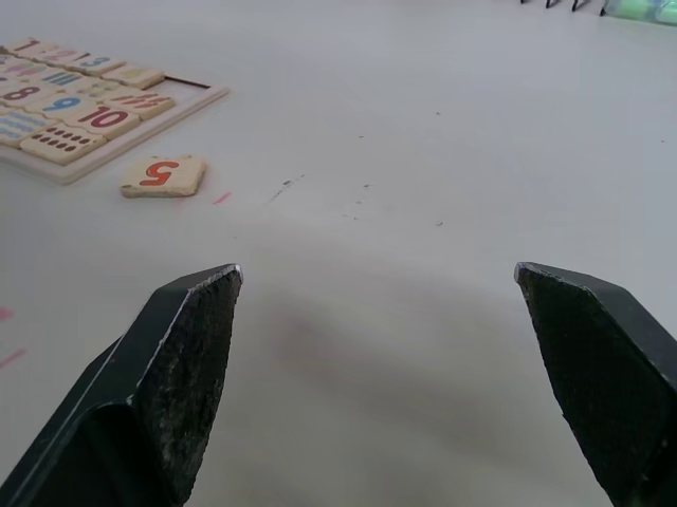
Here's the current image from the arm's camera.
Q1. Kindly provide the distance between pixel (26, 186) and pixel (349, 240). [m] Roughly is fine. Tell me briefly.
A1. Pixel (349, 240) lies at a distance from pixel (26, 186) of about 0.16 metres.

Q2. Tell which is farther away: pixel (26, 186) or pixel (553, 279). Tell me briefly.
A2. Between pixel (26, 186) and pixel (553, 279), the object deeper in the scene is pixel (26, 186).

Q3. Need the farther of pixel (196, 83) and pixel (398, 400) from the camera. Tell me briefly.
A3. When pixel (196, 83) and pixel (398, 400) are compared by camera distance, the farther is pixel (196, 83).

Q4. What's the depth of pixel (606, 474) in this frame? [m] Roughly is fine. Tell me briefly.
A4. The depth of pixel (606, 474) is 0.07 metres.

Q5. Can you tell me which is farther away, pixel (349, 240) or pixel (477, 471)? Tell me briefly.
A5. Ranking pixel (349, 240) and pixel (477, 471) by depth, the farther comes out as pixel (349, 240).

